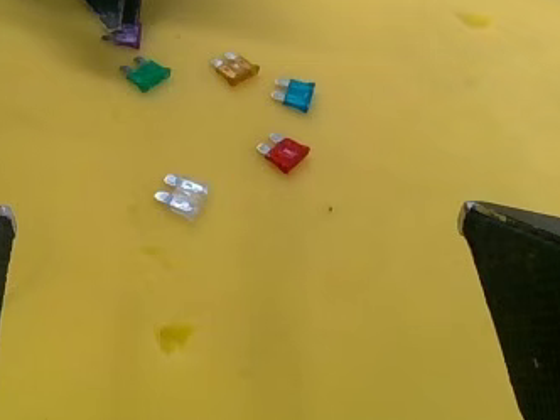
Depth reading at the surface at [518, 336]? ~4 inches.
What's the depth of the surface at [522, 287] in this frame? ~4 inches.
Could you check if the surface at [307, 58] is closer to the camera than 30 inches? Yes.
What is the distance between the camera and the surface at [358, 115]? ~14 inches.
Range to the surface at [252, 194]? ~11 inches.
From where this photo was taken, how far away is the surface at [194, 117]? ~12 inches.
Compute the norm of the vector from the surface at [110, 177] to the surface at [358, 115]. ~5 inches.
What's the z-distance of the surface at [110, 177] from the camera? ~11 inches.
